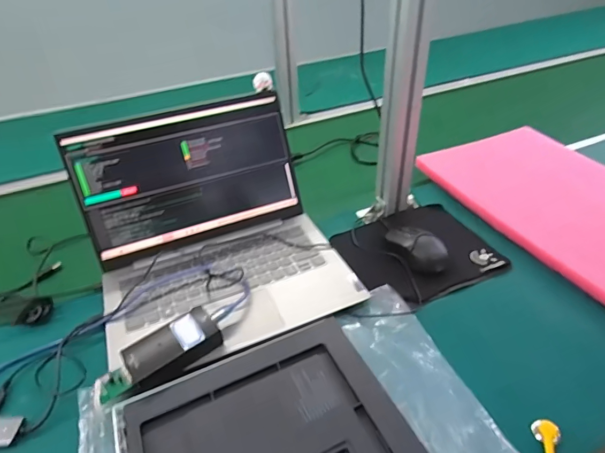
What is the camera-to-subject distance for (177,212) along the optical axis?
25.10 inches

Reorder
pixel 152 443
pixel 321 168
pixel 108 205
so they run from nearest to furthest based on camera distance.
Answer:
pixel 152 443 < pixel 108 205 < pixel 321 168

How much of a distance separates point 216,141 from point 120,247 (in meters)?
0.214

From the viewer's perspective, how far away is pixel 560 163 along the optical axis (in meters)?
0.748

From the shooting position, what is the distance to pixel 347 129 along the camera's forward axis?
952 mm

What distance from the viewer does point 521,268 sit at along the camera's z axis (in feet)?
1.962

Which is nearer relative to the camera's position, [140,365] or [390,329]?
[140,365]

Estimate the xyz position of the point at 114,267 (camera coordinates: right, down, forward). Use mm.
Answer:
(-276, 60, 607)

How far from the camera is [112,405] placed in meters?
0.431

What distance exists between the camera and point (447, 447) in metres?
0.404

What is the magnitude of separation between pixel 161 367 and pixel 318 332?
0.177 m

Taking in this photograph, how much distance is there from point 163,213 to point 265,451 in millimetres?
376

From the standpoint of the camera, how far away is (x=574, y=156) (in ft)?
2.461

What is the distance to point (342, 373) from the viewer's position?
0.441 m

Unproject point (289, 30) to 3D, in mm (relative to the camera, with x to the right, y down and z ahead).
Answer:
(-30, -434, 914)

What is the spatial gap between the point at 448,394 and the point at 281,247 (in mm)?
307

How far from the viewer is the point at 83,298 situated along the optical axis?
572 millimetres

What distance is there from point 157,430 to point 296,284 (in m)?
0.241

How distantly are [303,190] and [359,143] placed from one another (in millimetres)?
167

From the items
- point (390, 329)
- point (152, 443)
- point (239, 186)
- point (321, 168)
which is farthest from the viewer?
point (321, 168)

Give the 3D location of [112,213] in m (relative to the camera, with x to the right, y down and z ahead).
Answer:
(-0.274, -0.019, 0.597)

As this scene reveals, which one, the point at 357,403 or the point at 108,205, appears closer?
the point at 357,403
